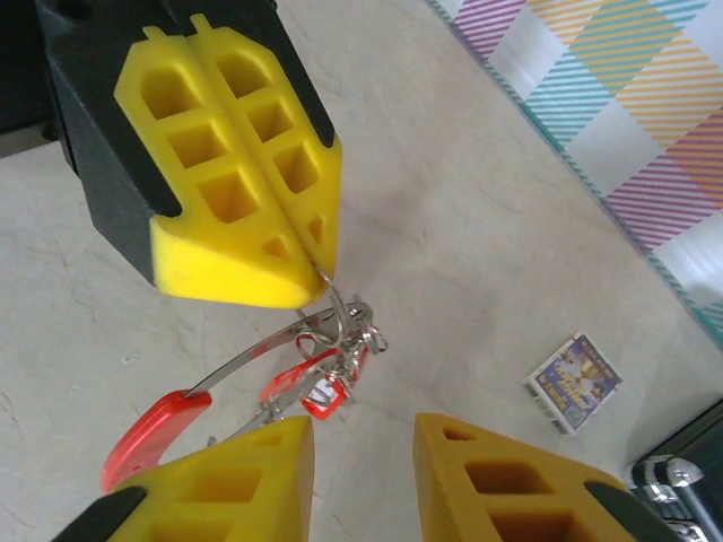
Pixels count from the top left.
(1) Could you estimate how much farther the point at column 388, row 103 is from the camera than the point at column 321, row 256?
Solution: About 41.8 centimeters.
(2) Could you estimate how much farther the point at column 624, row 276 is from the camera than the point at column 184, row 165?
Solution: About 41.1 centimeters.
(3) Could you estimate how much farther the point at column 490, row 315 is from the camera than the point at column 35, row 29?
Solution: About 33.1 centimeters.
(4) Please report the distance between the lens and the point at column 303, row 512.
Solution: Depth: 8.1 centimeters.
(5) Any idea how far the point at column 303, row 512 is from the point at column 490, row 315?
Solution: Straight line: 36.8 centimeters.
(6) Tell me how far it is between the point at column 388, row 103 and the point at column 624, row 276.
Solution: My estimate is 33.8 centimeters.
